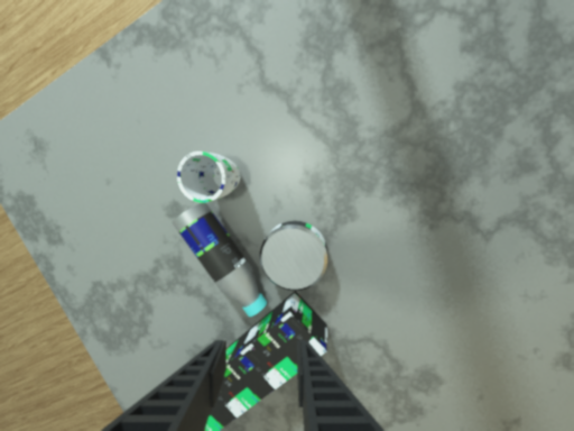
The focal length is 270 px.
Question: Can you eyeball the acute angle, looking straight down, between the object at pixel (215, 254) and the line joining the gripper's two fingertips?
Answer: 55°

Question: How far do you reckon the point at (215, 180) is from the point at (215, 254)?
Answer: 100 mm

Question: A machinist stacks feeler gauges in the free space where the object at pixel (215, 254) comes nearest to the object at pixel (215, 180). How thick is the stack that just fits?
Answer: 15 mm

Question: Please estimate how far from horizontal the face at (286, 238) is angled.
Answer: 0°

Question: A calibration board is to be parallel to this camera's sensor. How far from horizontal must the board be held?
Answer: 13°

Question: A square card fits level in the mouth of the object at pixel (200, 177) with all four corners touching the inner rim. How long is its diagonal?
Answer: 48 mm

